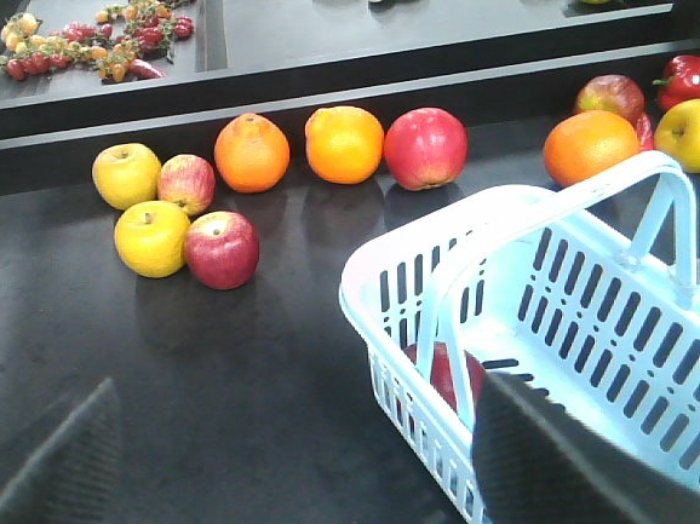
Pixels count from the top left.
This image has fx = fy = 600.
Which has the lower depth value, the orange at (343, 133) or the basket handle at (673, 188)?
The basket handle is closer.
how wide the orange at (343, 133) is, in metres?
Just about 0.087 metres.
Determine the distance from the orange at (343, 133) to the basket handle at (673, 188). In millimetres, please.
Around 389 millimetres, point to point.
